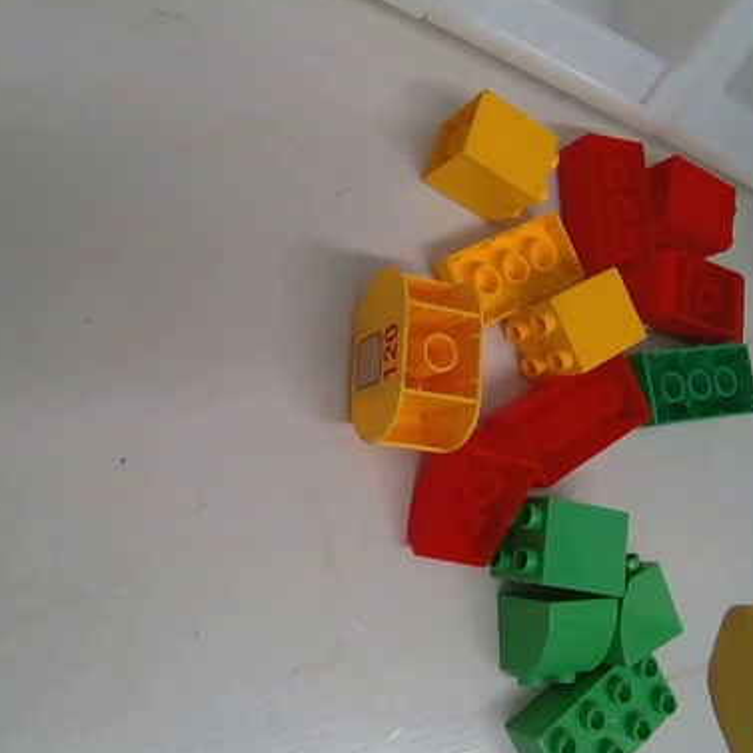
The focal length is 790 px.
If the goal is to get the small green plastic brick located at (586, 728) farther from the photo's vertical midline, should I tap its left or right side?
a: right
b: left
b: left
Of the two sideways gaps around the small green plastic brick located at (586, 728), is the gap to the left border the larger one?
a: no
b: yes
b: yes
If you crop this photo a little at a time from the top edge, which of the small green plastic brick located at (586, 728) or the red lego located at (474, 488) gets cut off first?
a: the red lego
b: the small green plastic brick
a: the red lego
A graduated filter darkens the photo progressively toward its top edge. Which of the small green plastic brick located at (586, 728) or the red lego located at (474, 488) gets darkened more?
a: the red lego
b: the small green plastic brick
a: the red lego
